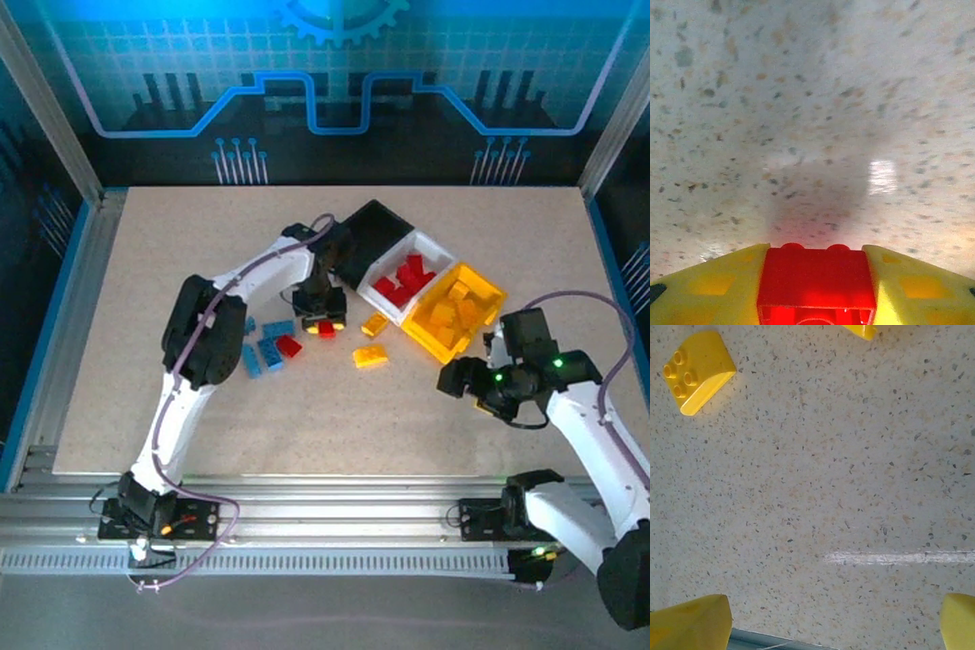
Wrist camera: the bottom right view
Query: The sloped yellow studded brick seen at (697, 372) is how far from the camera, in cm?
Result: 19.9cm.
